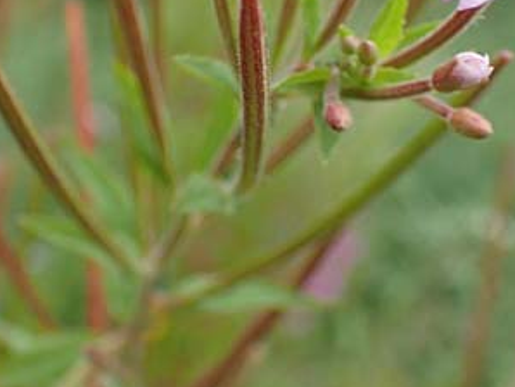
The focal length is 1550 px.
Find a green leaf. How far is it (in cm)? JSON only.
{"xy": [137, 121], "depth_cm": 14.5}
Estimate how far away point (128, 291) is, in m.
0.15
